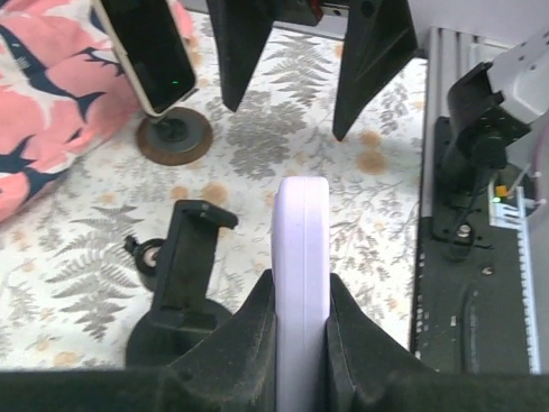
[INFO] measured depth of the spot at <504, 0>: 72.8 cm
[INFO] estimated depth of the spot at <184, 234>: 28.0 cm
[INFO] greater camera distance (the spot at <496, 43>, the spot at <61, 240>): The spot at <496, 43>
